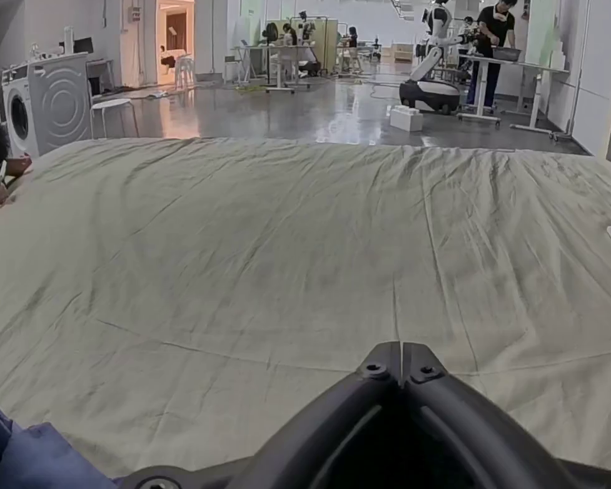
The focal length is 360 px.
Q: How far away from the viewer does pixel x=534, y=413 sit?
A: roughly 0.245 m
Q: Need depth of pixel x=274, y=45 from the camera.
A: roughly 5.555 m
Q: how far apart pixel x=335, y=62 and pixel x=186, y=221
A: roughly 6.663 m
